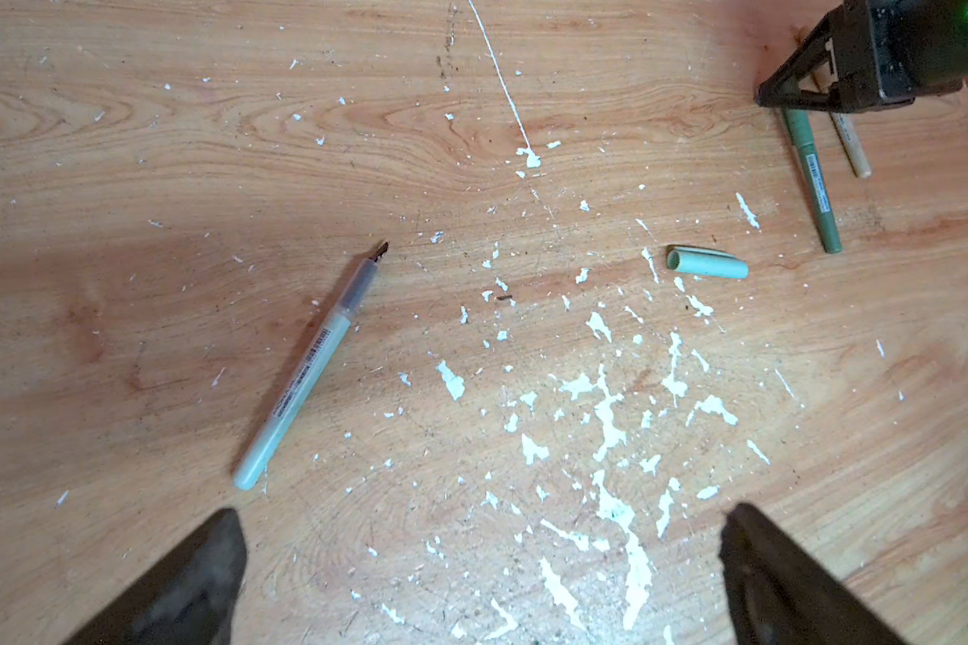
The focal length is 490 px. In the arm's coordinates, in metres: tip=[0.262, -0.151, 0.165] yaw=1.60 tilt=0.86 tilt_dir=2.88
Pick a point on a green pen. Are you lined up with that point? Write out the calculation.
Green pen: at (800, 132)
Going straight down, the gripper lands at: (372, 483)
Error right in the picture ~ 0.318 m
Error up in the picture ~ 0.230 m
Picture right, in the arm's axes = (cos(yaw), sin(yaw)) = (cos(1.60), sin(1.60)) = (-0.029, 1.000)
Picture up, in the arm's axes = (-sin(yaw), cos(yaw)) = (-1.000, -0.029)
Move = error right * picture right + error up * picture up = 0.318 * (-0.029, 1.000) + 0.230 * (-1.000, -0.029) = (-0.239, 0.311) m
New position = tip + move = (0.262, -0.151) + (-0.239, 0.311) = (0.023, 0.160) m
Distance to move = sqrt((-0.239)**2 + 0.311**2) = 0.392 m
Lined up (within 0.02 m)? 0.392 >= 0.02, so no
